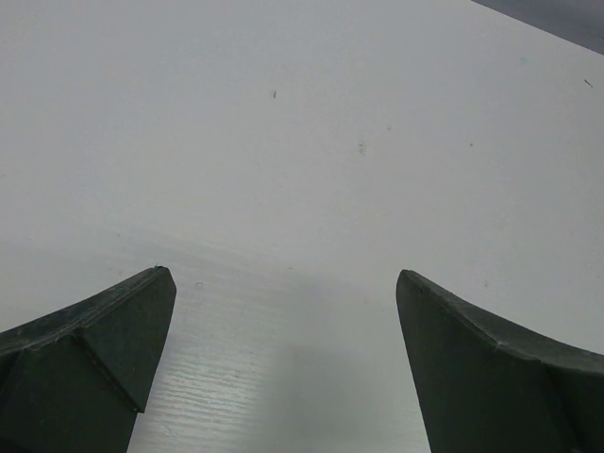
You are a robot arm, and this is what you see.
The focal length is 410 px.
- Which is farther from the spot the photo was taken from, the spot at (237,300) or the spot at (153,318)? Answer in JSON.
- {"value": "spot at (237,300)"}
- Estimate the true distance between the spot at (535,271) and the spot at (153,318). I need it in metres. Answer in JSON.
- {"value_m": 0.271}
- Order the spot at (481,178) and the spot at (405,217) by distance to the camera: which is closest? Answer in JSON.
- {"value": "spot at (405,217)"}
